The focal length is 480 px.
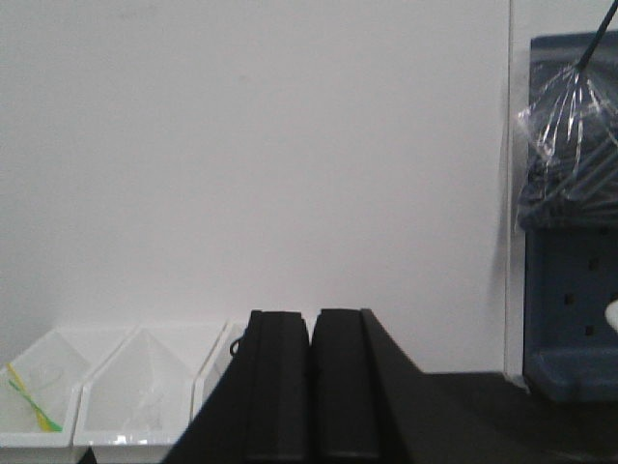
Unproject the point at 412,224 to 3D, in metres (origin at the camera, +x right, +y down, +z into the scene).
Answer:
(0.165, 0.012, 0.780)

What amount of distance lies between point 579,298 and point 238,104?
2.010 feet

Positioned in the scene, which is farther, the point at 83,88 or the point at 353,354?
the point at 83,88

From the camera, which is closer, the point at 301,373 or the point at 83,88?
the point at 301,373

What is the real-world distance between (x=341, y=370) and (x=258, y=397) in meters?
0.018

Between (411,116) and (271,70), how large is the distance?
22.8cm

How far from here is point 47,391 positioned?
750 millimetres

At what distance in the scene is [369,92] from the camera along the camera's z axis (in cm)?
73.9

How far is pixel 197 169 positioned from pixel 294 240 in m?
0.196

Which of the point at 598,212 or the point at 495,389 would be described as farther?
the point at 495,389

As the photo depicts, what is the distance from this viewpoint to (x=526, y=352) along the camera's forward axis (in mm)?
788

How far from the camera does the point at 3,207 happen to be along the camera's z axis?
80.9cm

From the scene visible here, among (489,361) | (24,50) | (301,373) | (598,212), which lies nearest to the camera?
(301,373)

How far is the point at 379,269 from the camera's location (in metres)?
0.800

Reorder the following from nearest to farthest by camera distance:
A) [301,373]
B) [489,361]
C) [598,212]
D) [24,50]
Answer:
1. [301,373]
2. [598,212]
3. [24,50]
4. [489,361]

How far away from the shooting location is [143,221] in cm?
80.3

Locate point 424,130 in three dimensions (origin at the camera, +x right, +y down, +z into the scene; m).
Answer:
(0.176, -0.136, 0.747)

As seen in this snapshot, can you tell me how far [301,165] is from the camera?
2.521 feet

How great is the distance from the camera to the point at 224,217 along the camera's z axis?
794 millimetres

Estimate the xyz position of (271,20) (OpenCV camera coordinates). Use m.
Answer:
(-0.060, -0.296, 0.723)

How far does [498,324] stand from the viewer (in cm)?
80.9

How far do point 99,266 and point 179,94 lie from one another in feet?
1.071

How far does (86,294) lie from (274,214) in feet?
1.193
